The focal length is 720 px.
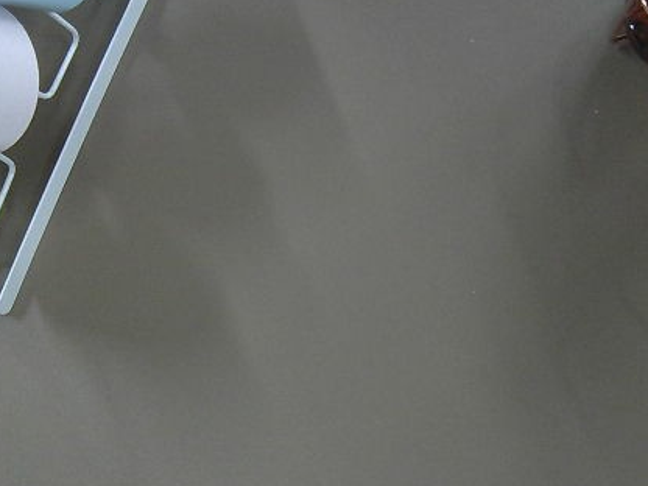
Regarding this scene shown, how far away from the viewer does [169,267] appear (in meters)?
0.422

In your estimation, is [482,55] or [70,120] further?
[70,120]

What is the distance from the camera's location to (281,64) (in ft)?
1.412

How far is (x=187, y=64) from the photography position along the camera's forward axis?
44.1 cm

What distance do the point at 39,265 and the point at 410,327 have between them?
224mm

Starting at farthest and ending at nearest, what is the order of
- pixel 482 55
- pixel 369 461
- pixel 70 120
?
pixel 70 120 → pixel 482 55 → pixel 369 461

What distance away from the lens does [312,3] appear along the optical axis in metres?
0.433

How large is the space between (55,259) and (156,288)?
0.067 meters

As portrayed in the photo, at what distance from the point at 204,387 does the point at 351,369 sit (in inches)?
3.31

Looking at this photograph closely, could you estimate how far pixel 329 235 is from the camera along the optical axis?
40.9 cm

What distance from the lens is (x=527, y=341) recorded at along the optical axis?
0.381m

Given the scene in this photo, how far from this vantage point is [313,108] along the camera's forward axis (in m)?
0.422

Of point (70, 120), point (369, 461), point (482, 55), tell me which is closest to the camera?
point (369, 461)

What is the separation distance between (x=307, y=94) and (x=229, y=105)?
47 mm

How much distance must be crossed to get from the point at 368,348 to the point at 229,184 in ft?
0.408

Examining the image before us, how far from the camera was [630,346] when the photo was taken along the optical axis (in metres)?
0.372

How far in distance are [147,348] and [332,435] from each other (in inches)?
4.66

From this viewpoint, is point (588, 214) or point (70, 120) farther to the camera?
point (70, 120)

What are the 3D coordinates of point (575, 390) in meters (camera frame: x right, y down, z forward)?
(0.131, 0.077, 0.372)

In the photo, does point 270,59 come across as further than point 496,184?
Yes

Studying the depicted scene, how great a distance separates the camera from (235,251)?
417 millimetres

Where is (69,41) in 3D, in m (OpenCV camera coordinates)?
(-0.155, -0.123, 0.453)

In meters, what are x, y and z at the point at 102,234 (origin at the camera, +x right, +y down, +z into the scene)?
(-0.131, -0.005, 0.433)
